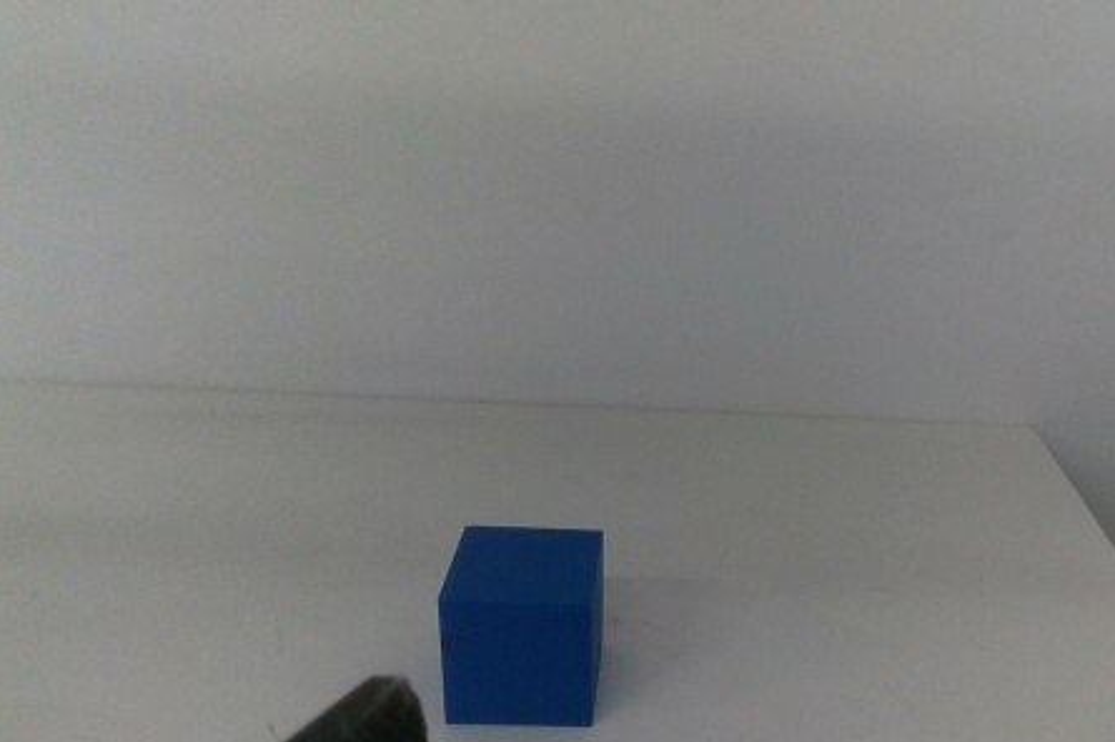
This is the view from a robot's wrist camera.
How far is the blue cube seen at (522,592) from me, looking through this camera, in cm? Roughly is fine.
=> 38
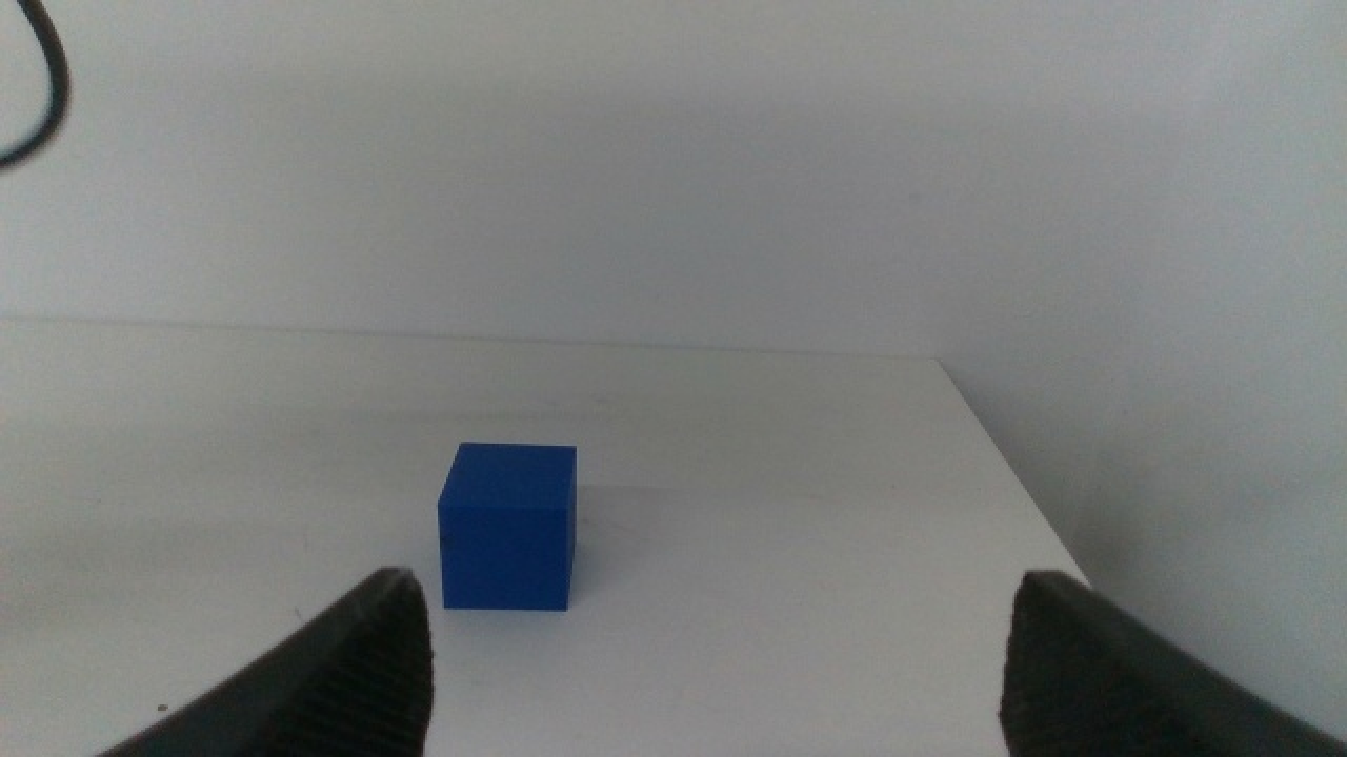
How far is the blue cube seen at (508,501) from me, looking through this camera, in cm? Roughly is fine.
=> 37
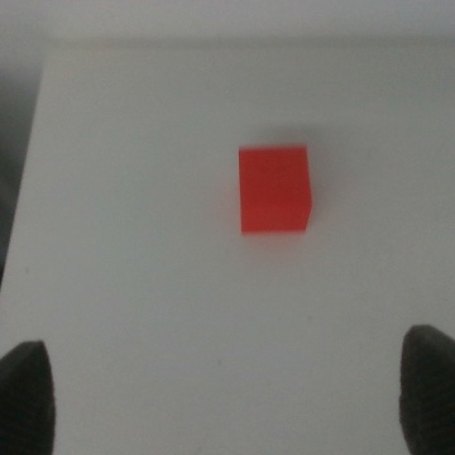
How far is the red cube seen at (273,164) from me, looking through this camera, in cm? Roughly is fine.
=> 42
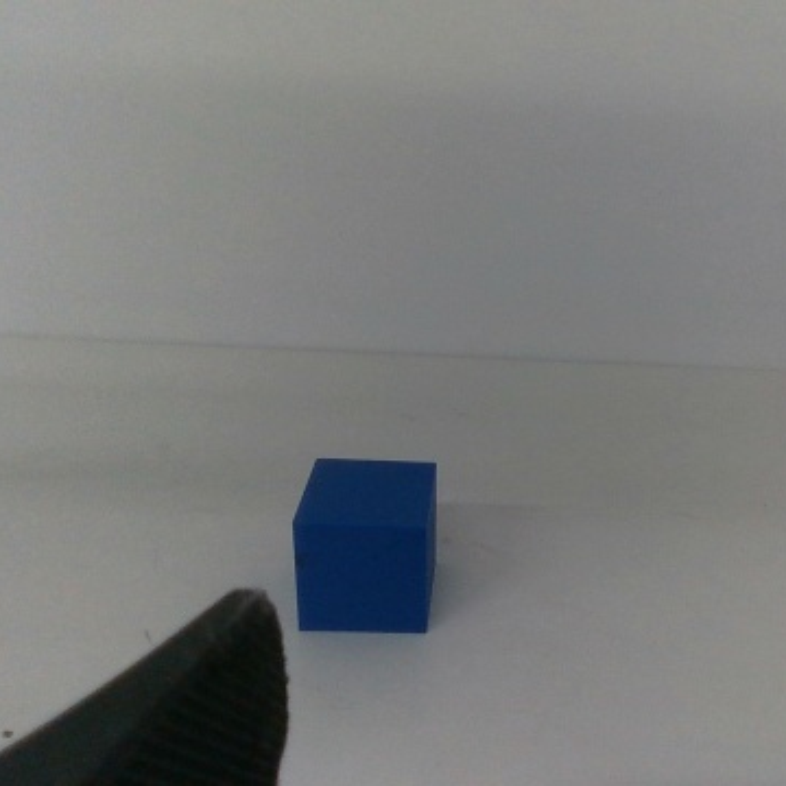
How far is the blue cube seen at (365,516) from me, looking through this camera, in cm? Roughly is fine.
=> 38
